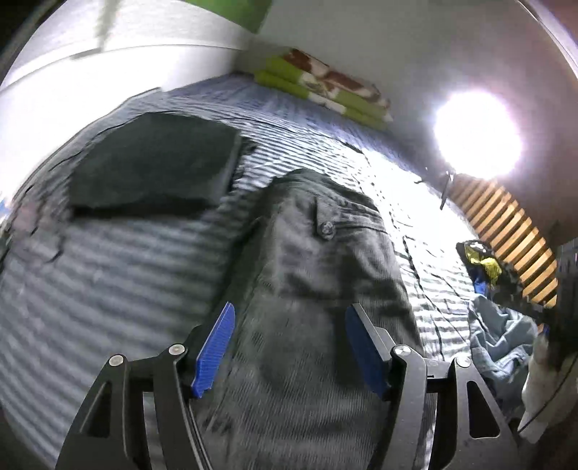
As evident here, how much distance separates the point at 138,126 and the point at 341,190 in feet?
1.22

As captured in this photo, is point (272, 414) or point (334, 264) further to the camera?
point (334, 264)

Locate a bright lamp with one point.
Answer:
[477, 134]

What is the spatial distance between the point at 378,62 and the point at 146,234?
5.928 feet

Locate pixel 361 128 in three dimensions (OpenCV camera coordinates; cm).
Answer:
(37.9, -63.0, 104.2)

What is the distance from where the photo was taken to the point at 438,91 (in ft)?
3.76

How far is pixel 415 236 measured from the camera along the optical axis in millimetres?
458

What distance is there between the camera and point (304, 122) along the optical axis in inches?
29.52

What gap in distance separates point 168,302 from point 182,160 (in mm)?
205

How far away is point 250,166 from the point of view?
402 millimetres

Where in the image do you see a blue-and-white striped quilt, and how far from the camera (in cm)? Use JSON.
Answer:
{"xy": [108, 289], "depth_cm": 17.9}

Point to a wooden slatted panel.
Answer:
(505, 231)

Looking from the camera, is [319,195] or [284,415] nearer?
[284,415]

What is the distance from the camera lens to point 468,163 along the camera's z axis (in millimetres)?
609

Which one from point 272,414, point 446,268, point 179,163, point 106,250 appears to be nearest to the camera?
point 272,414

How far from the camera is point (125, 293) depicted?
18.6 centimetres

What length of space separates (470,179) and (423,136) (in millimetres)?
562

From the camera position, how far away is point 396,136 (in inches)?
49.74

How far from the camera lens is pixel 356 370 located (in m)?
0.20

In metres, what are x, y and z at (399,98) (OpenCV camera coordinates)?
(0.834, -1.135, 1.294)
